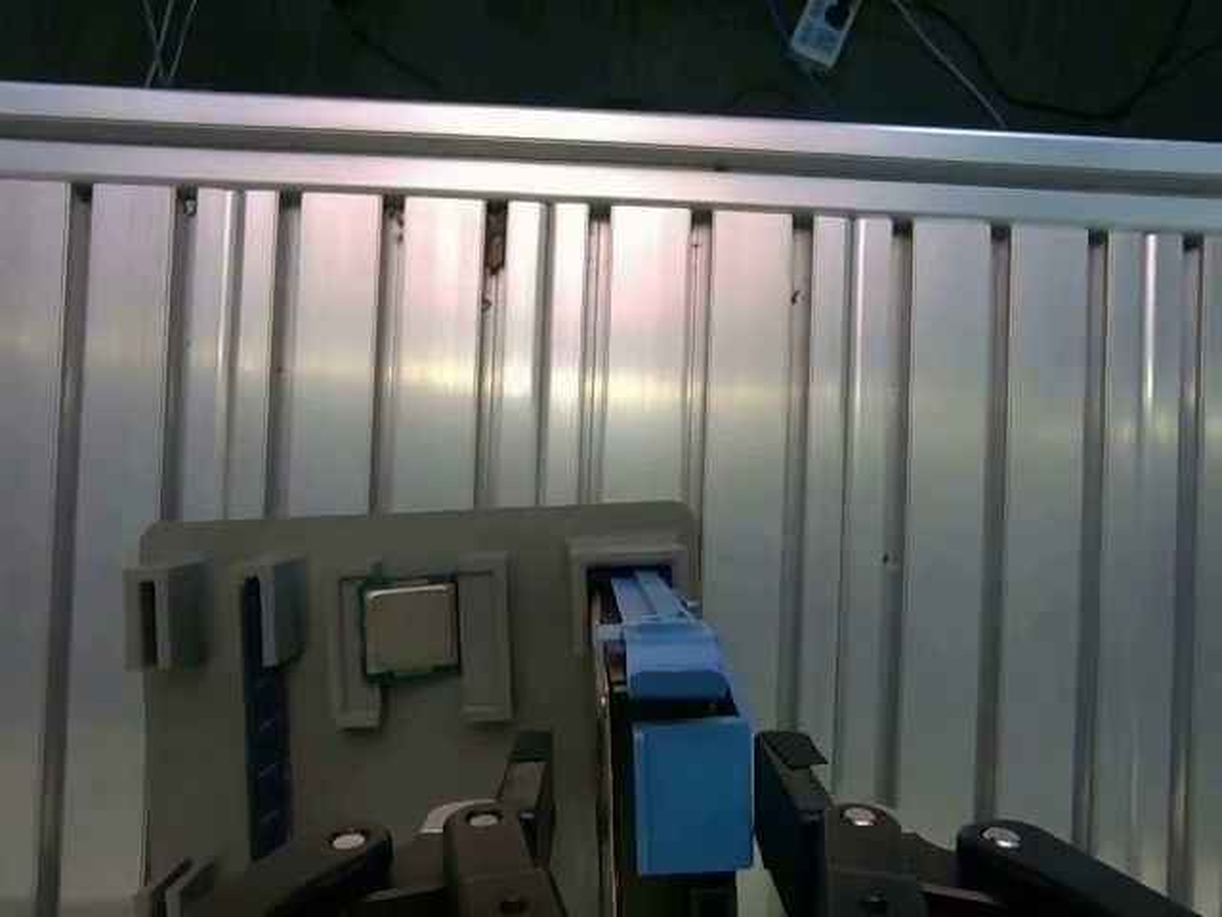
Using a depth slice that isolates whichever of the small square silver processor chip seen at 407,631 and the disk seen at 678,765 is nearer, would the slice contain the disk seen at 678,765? yes
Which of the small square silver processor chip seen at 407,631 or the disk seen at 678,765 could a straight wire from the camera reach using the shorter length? the disk
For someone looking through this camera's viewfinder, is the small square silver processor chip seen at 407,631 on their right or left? left
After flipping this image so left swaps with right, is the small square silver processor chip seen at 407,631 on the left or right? right
